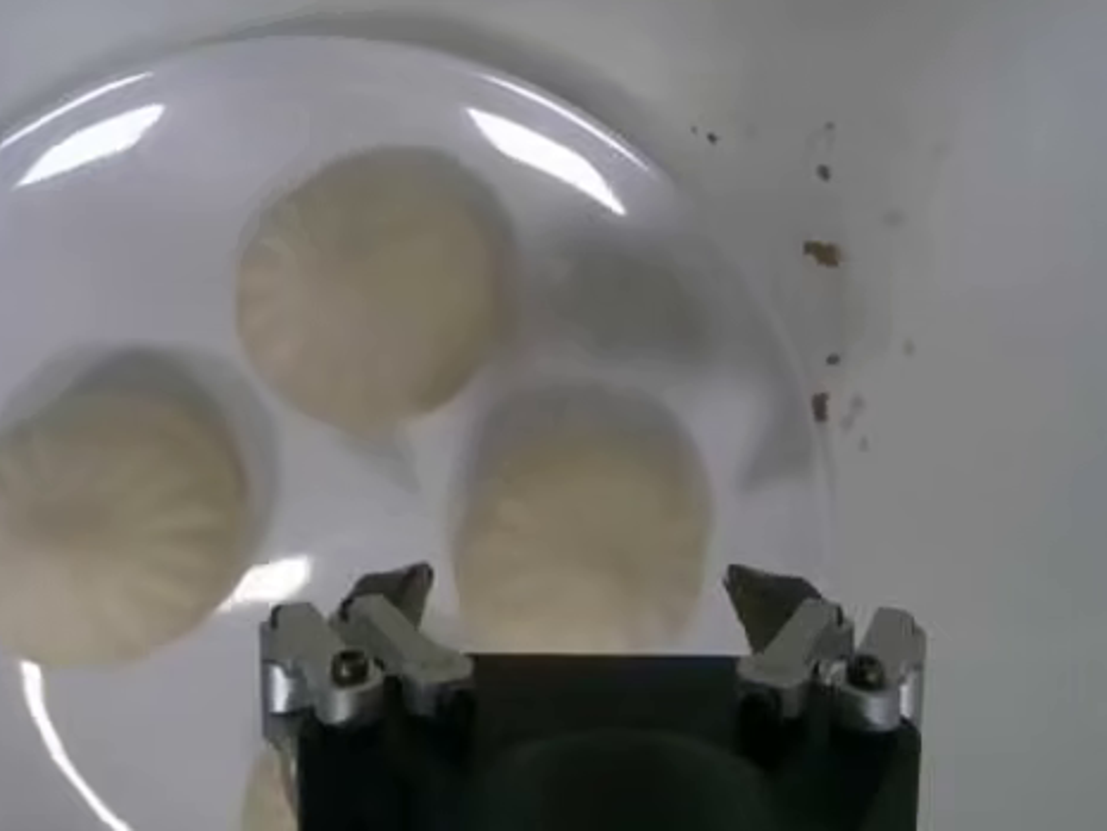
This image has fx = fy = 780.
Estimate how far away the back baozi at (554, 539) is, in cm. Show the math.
Physical size ≈ 8.4 cm
Endpoints: (455, 539), (708, 539)
Size in the image = 708 - 455 = 253 px
Distance from the camera = focal length * physical size / size in the image = 780 * 8.4 / 253 = 25.9 cm
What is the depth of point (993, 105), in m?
0.282
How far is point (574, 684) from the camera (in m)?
0.154
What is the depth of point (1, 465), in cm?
23.9
